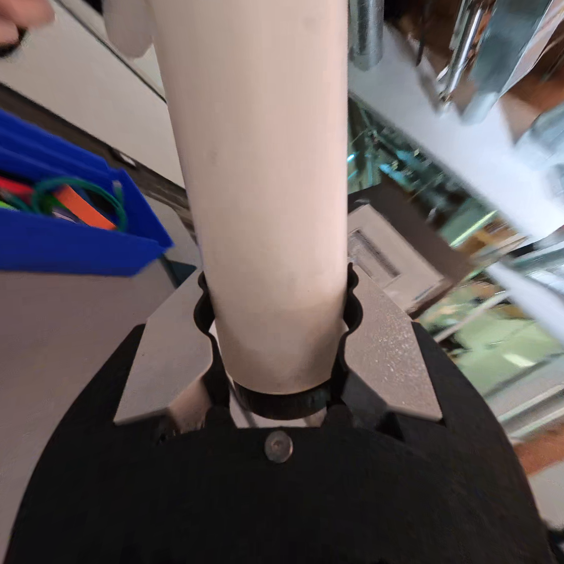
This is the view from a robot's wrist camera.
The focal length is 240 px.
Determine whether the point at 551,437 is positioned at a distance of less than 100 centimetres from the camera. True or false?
false
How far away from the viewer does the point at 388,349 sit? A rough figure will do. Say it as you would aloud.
eight centimetres
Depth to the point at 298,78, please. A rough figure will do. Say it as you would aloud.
seven centimetres
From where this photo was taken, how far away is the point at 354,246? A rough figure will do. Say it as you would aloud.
forty-seven centimetres
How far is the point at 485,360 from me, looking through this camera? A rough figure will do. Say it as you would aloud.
three hundred eighty-three centimetres
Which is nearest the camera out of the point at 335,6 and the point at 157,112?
the point at 335,6
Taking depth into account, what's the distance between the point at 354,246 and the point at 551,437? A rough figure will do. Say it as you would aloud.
two hundred eighty-seven centimetres
